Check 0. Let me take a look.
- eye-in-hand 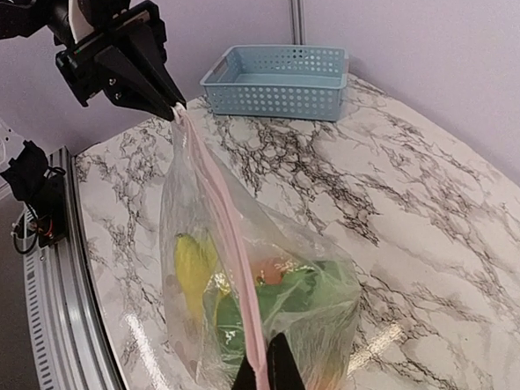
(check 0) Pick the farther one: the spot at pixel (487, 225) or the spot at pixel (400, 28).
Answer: The spot at pixel (400, 28), it's more distant.
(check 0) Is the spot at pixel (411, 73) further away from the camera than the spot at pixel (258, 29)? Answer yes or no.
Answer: no
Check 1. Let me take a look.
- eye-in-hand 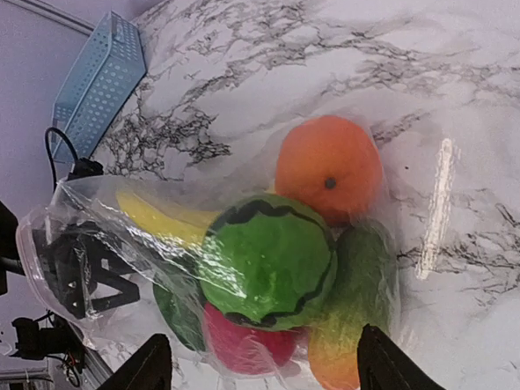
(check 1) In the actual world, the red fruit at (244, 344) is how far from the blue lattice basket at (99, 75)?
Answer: Around 18.3 inches, point to point.
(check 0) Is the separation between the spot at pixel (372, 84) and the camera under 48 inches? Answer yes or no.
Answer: yes
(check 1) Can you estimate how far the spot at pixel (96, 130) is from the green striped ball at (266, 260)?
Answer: I'd say 20.8 inches.
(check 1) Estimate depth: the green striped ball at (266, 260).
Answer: Depth: 5.6 inches.
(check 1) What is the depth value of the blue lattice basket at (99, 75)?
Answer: The depth is 17.0 inches.
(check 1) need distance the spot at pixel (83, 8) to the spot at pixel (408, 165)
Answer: Close to 32.3 inches.
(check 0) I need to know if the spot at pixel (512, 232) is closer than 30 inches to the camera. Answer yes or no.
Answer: yes
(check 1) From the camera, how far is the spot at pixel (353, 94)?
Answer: That's 9.7 inches.
